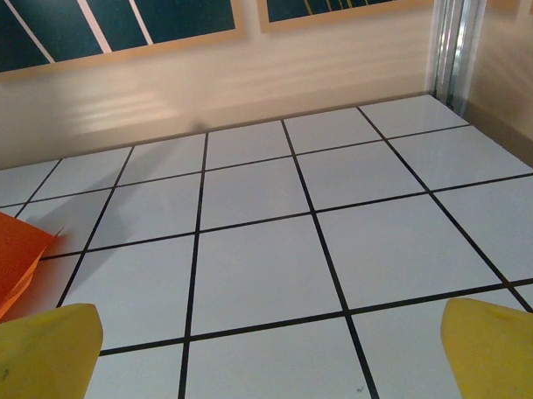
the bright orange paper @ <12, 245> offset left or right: 203 millimeters left.
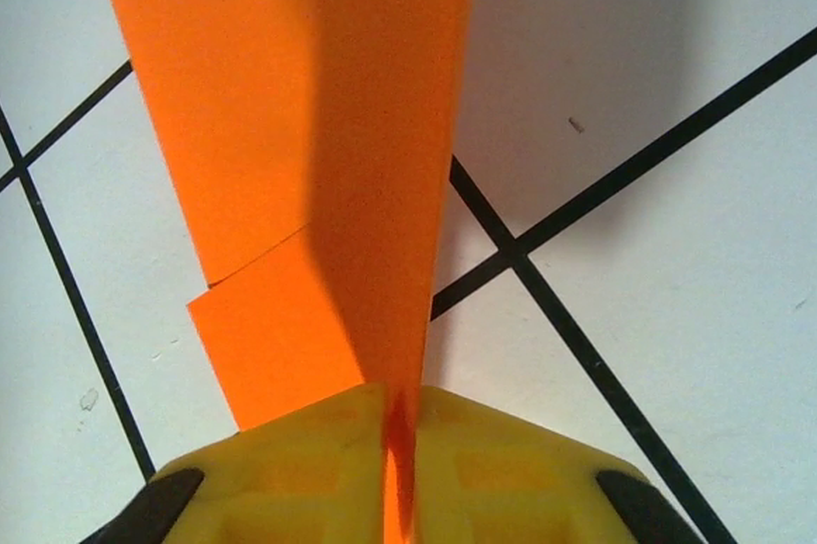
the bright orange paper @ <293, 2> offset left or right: 23 millimeters left.
